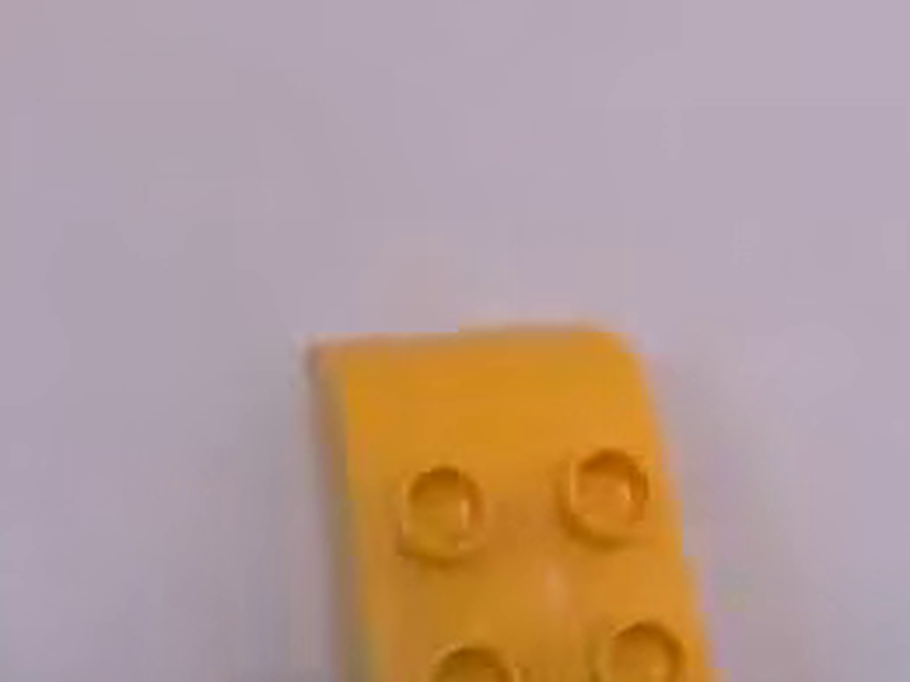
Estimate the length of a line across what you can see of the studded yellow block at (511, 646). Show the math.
True size ≈ 3.2 cm
Edges: (355, 665), (703, 624)
Size in pixels = √((703 - 355)² + (665 - 624)²) = 350 px
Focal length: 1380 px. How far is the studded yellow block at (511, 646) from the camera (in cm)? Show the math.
Distance from the camera = focal length · true size / size in pixels = 1380 · 3.2 / 350 = 12.6 cm
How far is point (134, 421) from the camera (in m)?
0.147
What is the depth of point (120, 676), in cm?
13.5
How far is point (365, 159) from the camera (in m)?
0.167
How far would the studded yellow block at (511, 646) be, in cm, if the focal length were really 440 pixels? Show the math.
Distance from the camera = focal length · true size / size in pixels = 440 · 3.2 / 350 = 4.0 cm
